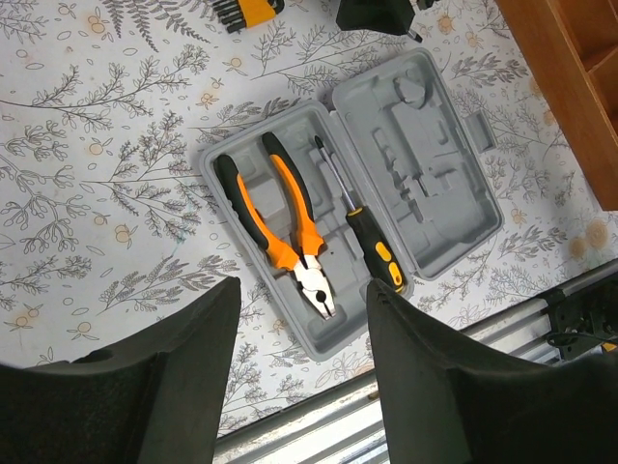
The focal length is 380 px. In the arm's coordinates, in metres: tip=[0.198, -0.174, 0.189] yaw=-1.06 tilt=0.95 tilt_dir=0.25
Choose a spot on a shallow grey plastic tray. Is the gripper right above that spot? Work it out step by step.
Shallow grey plastic tray: pixel (404, 157)
Going straight down, the gripper lands at: (233, 265)
Offset right in the image ≈ 0.161 m
Offset up in the image ≈ 0.103 m
Image right, in the arm's axes = (cos(yaw), sin(yaw)) = (cos(-1.06), sin(-1.06)) = (0.489, -0.872)
Image up, in the arm's axes = (-sin(yaw), cos(yaw)) = (0.872, 0.489)
Move = offset right · image right + offset up · image up = 0.161 · (0.489, -0.872) + 0.103 · (0.872, 0.489) = (0.169, -0.090) m
New position = tip + move = (0.198, -0.174) + (0.169, -0.090) = (0.367, -0.264) m
Distance to move = √(0.169² + (-0.090)²) = 0.191 m
Lined up (within 0.02 m)? 0.191 ≥ 0.02, so no
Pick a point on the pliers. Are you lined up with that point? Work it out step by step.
Pliers: pixel (312, 280)
Going straight down, the gripper lands at: (233, 265)
Offset right in the image ≈ 0.064 m
Offset up in the image ≈ -0.013 m
Image right, in the arm's axes = (cos(yaw), sin(yaw)) = (cos(-1.06), sin(-1.06)) = (0.489, -0.872)
Image up, in the arm's axes = (-sin(yaw), cos(yaw)) = (0.872, 0.489)
Move = offset right · image right + offset up · image up = 0.064 · (0.489, -0.872) + (-0.013) · (0.872, 0.489) = (0.020, -0.062) m
New position = tip + move = (0.198, -0.174) + (0.020, -0.062) = (0.218, -0.236) m
Distance to move = √(0.020² + (-0.062)²) = 0.065 m
Lined up (within 0.02 m)? 0.065 ≥ 0.02, so no
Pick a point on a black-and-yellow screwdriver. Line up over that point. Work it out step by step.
Black-and-yellow screwdriver: pixel (380, 260)
Going straight down, the gripper lands at: (233, 265)
Offset right in the image ≈ 0.126 m
Offset up in the image ≈ 0.004 m
Image right, in the arm's axes = (cos(yaw), sin(yaw)) = (cos(-1.06), sin(-1.06)) = (0.489, -0.872)
Image up, in the arm's axes = (-sin(yaw), cos(yaw)) = (0.872, 0.489)
Move = offset right · image right + offset up · image up = 0.126 · (0.489, -0.872) + 0.004 · (0.872, 0.489) = (0.065, -0.108) m
New position = tip + move = (0.198, -0.174) + (0.065, -0.108) = (0.263, -0.282) m
Distance to move = √(0.065² + (-0.108)²) = 0.126 m
Lined up before the move (within 0.02 m)? 0.126 ≥ 0.02, so no
